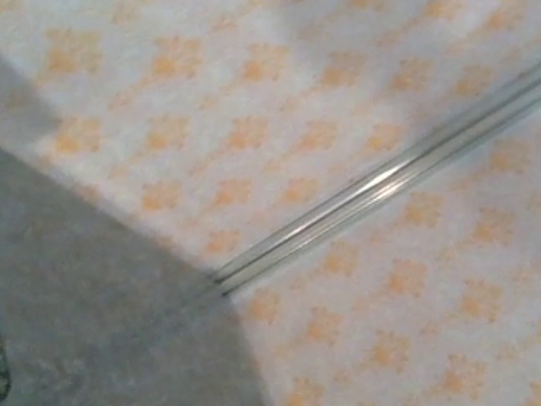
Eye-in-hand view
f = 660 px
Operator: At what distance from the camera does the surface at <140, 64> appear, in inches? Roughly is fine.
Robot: approx. 24 in
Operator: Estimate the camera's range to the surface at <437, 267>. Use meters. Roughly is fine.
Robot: approx. 0.82 m
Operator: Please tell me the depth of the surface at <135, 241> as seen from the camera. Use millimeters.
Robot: approx. 719 mm
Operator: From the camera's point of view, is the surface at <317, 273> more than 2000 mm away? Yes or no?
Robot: no
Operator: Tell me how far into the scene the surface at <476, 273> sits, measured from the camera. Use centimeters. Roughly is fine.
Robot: approx. 79 cm
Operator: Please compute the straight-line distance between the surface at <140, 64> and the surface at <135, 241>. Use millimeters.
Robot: approx. 197 mm
